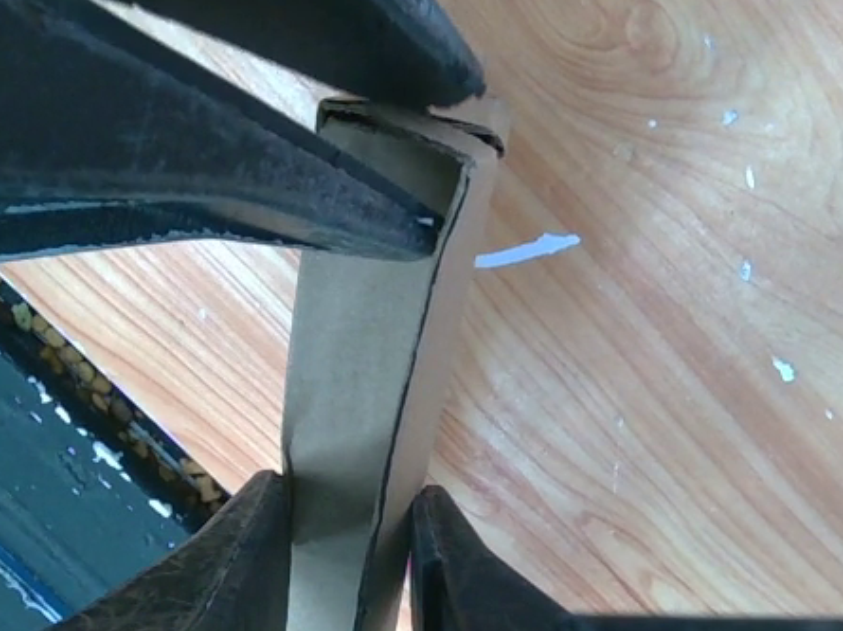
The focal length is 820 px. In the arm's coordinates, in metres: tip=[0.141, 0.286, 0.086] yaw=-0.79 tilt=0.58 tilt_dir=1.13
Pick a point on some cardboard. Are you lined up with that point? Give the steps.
Cardboard: pixel (377, 315)
Going straight down, the gripper lands at: (351, 493)
Gap right in the image ≈ 0.009 m
Gap up in the image ≈ 0.036 m
Image right, in the arm's axes = (cos(yaw), sin(yaw)) = (cos(-0.79), sin(-0.79)) = (0.704, -0.710)
Image up, in the arm's axes = (-sin(yaw), cos(yaw)) = (0.710, 0.704)
Move = gap right * image right + gap up * image up = 0.009 * (0.704, -0.710) + 0.036 * (0.710, 0.704) = (0.032, 0.019) m
New position = tip + move = (0.141, 0.286) + (0.032, 0.019) = (0.173, 0.305) m
Length of the move = sqrt(0.032^2 + 0.019^2) = 0.037 m
Lined up (within 0.02 m)? 0.037 >= 0.02, so no
